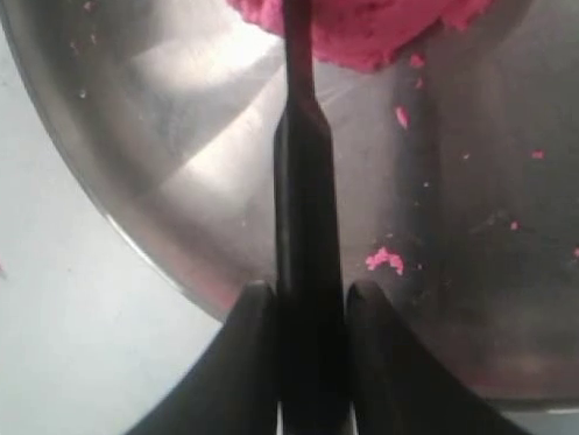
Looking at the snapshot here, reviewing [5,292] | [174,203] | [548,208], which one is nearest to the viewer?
[548,208]

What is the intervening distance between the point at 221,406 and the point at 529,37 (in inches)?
3.76

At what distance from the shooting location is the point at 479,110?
4.97 inches

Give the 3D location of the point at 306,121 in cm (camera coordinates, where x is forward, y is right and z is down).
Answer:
(11.2, 0.3, -1.9)

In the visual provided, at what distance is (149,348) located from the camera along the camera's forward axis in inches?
7.66

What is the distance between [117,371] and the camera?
204mm

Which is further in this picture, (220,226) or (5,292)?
(5,292)

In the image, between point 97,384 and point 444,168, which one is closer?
point 444,168

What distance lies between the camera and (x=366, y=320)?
99 millimetres

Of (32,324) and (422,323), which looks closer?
(422,323)

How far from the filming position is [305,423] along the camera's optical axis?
10.4 cm

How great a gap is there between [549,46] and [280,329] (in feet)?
0.261

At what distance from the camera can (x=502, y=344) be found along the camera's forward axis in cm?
12.7

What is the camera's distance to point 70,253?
0.671 ft

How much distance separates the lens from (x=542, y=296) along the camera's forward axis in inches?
4.91

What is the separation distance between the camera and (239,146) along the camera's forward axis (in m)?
0.154

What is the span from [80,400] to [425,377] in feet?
0.558

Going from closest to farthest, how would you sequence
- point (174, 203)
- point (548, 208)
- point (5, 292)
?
point (548, 208) < point (174, 203) < point (5, 292)

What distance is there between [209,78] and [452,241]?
0.076 metres

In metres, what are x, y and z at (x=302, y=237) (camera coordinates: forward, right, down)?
(0.109, 0.002, 0.004)

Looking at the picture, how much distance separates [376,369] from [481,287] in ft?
0.183

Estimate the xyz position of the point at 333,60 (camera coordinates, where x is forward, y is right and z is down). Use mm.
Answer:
(136, 11, -37)

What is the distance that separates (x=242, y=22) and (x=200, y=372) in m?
0.094
